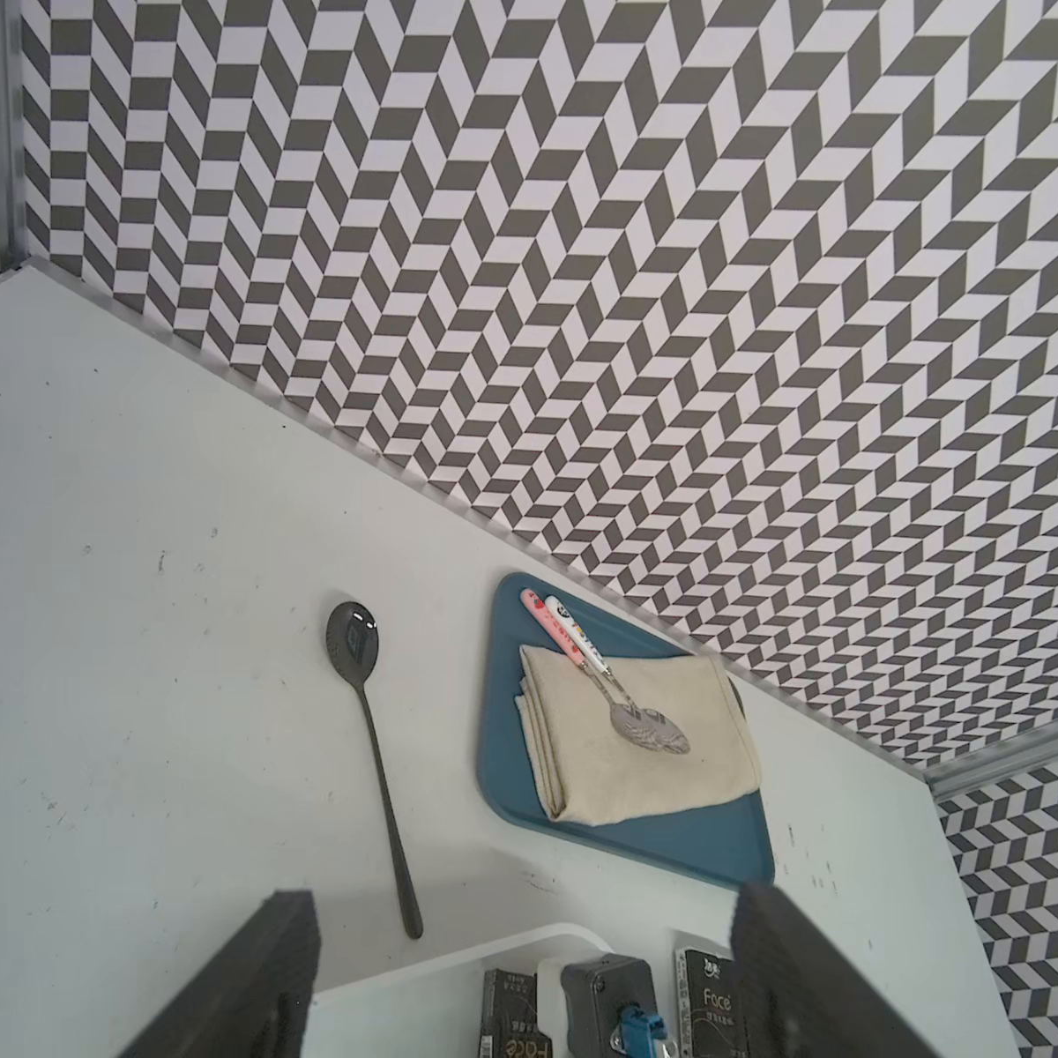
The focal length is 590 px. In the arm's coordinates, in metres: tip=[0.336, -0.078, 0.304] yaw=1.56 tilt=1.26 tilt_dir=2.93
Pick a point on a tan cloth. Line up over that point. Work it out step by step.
Tan cloth: pixel (602, 780)
Where the gripper would land: (156, 1046)
Offset right in the picture ~ 0.274 m
Offset up in the picture ~ 0.167 m
Picture right, in the arm's axes = (cos(yaw), sin(yaw)) = (cos(1.56), sin(1.56)) = (0.011, 1.000)
Picture up, in the arm's axes = (-sin(yaw), cos(yaw)) = (-1.000, 0.011)
Move = offset right * picture right + offset up * picture up = 0.274 * (0.011, 1.000) + 0.167 * (-1.000, 0.011) = (-0.164, 0.276) m
New position = tip + move = (0.336, -0.078) + (-0.164, 0.276) = (0.172, 0.198) m
Length of the move = sqrt((-0.164)**2 + 0.276**2) = 0.321 m
Lined up already (within 0.02 m)? 0.321 >= 0.02, so no
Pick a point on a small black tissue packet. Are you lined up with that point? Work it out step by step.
Small black tissue packet: pixel (708, 1004)
Where the gripper would land: (156, 1046)
Offset right in the picture ~ 0.354 m
Offset up in the picture ~ 0.034 m
Picture right, in the arm's axes = (cos(yaw), sin(yaw)) = (cos(1.56), sin(1.56)) = (0.011, 1.000)
Picture up, in the arm's axes = (-sin(yaw), cos(yaw)) = (-1.000, 0.011)
Move = offset right * picture right + offset up * picture up = 0.354 * (0.011, 1.000) + 0.034 * (-1.000, 0.011) = (-0.030, 0.354) m
New position = tip + move = (0.336, -0.078) + (-0.030, 0.354) = (0.306, 0.276) m
Length of the move = sqrt((-0.030)**2 + 0.354**2) = 0.355 m
Lined up (within 0.02 m)? 0.355 >= 0.02, so no
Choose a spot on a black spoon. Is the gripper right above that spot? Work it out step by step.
Black spoon: pixel (350, 637)
Where the gripper would land: (156, 1046)
Offset right in the picture ~ 0.054 m
Offset up in the picture ~ 0.224 m
Picture right, in the arm's axes = (cos(yaw), sin(yaw)) = (cos(1.56), sin(1.56)) = (0.011, 1.000)
Picture up, in the arm's axes = (-sin(yaw), cos(yaw)) = (-1.000, 0.011)
Move = offset right * picture right + offset up * picture up = 0.054 * (0.011, 1.000) + 0.224 * (-1.000, 0.011) = (-0.223, 0.056) m
New position = tip + move = (0.336, -0.078) + (-0.223, 0.056) = (0.113, -0.022) m
Length of the move = sqrt((-0.223)**2 + 0.056**2) = 0.230 m
Lined up (within 0.02 m)? 0.230 >= 0.02, so no
